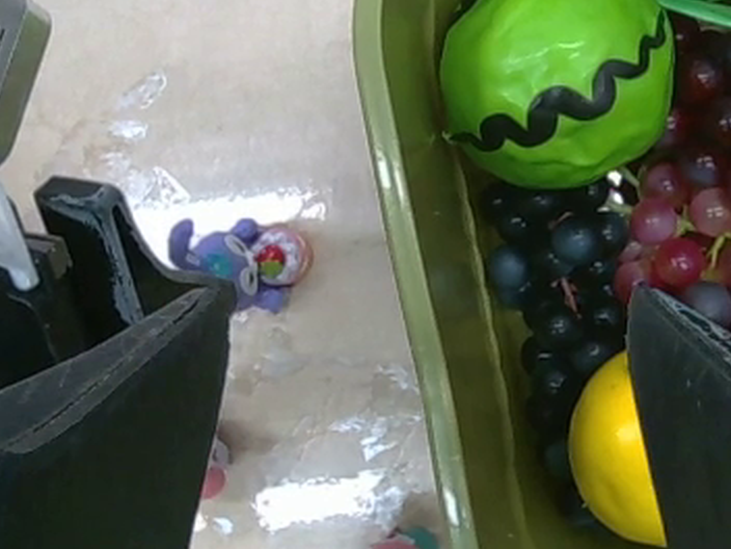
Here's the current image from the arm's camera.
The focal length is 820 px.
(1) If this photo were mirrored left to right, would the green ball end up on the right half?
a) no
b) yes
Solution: a) no
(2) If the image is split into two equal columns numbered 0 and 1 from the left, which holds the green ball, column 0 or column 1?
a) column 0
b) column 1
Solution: b) column 1
